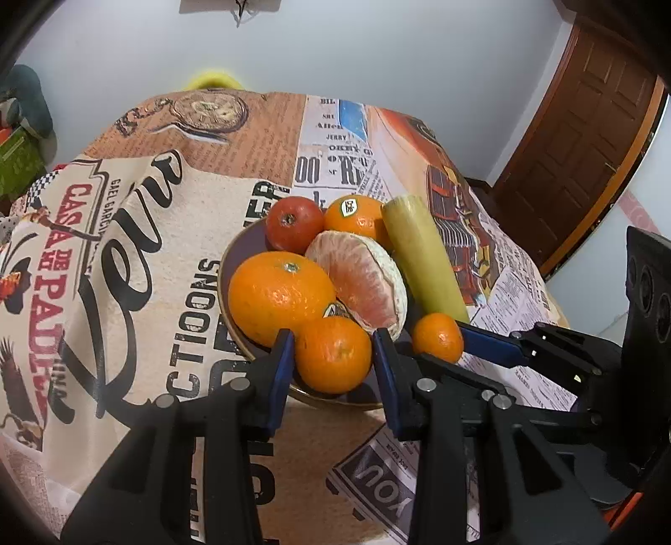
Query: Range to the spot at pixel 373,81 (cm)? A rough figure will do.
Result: 101
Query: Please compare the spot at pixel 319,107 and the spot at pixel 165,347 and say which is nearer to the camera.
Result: spot at pixel 165,347
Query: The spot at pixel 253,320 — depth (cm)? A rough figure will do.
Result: 13
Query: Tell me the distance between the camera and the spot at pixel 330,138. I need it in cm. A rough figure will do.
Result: 36
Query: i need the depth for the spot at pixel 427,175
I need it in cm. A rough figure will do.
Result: 35
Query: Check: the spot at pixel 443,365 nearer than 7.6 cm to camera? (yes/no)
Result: No
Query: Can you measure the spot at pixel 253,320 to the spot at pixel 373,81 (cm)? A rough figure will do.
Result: 132
